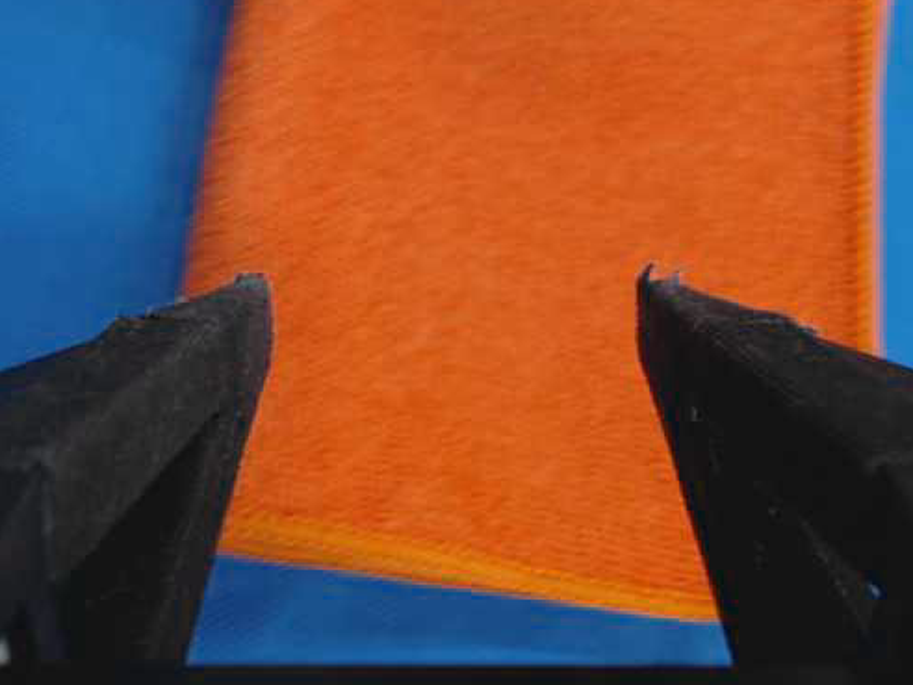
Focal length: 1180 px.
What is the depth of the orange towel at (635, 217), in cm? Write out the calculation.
Physical size ~ 14.0 cm
Edges: (200, 199), (872, 227)
Apparent size = sqrt((872 - 200)**2 + (227 - 199)**2) = 673 px
Depth = focal length * physical size / apparent size = 1180 * 14.0 / 673 = 24.5 cm
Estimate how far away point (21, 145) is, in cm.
21.1
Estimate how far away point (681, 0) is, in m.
0.250
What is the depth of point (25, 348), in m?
0.203
